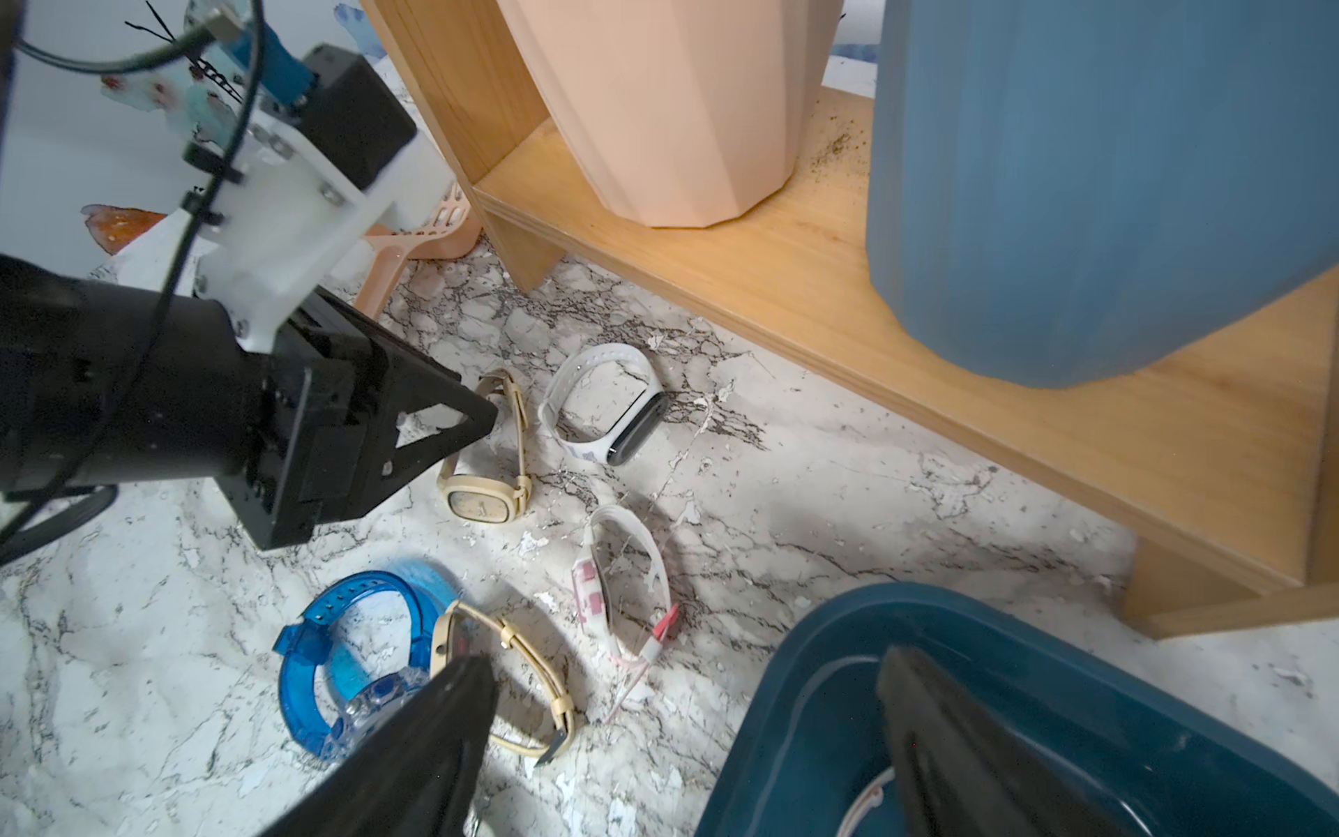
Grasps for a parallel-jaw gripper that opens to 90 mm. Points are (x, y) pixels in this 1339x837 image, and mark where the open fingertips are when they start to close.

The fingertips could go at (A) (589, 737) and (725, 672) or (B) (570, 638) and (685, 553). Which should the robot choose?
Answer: B

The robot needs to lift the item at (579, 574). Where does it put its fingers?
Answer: [[565, 616], [689, 565]]

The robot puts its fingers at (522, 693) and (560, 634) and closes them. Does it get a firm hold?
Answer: Yes

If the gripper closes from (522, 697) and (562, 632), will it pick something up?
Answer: Yes

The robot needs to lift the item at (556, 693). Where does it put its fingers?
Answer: [[503, 688], [555, 621]]

